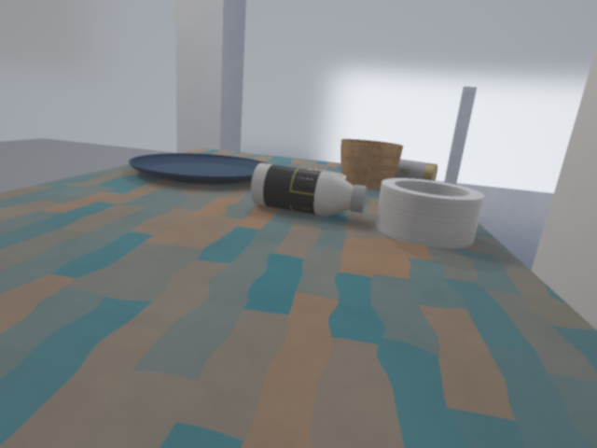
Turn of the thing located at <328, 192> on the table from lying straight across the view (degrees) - 17°
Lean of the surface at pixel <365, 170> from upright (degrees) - 10°
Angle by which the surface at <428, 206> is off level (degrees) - 90°
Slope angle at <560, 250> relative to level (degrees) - 90°
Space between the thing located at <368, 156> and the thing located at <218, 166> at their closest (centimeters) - 11 cm
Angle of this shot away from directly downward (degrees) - 73°
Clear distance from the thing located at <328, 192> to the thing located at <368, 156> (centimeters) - 16 cm
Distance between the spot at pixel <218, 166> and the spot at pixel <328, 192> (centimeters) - 33 cm
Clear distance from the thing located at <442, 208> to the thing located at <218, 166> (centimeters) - 20 cm
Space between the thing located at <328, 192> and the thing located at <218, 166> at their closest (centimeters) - 7 cm
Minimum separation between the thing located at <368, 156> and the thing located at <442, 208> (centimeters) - 15 cm
